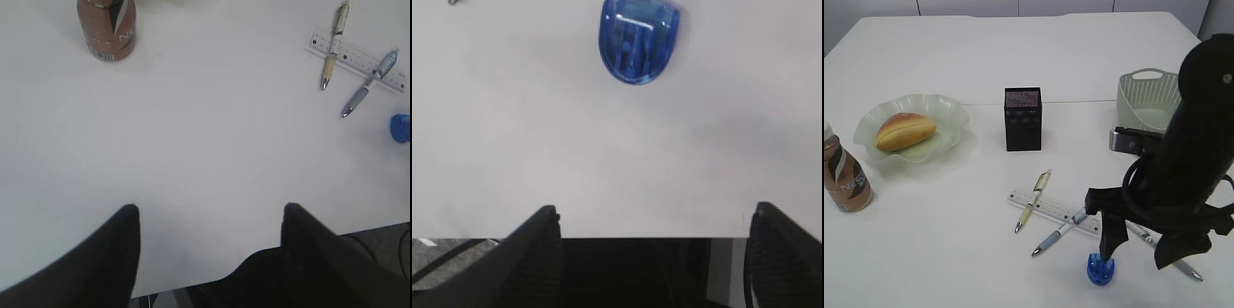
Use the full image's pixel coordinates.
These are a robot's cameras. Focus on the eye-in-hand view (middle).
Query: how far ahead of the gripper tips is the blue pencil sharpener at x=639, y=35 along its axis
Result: about 8.5 cm
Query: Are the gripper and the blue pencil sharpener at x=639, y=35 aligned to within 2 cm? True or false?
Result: false
